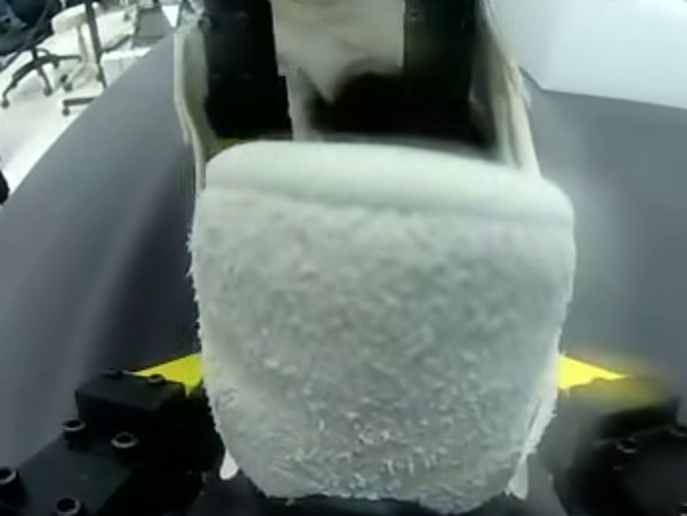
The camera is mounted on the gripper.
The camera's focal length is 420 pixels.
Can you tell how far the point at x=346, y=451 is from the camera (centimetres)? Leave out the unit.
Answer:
7
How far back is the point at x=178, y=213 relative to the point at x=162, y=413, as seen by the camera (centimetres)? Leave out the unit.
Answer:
14
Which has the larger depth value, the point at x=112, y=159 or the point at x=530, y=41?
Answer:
point at x=530, y=41
